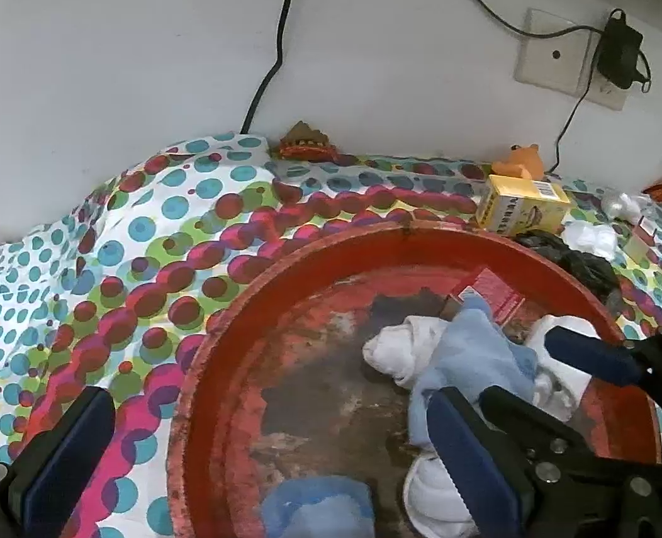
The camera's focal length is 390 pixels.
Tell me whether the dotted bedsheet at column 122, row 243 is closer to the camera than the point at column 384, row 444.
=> no
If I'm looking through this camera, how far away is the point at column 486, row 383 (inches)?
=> 6.9
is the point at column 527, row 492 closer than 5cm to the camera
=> no
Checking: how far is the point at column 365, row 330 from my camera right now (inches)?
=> 10.7
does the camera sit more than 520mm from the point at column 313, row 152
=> no
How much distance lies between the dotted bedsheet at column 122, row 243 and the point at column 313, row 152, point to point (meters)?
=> 0.216
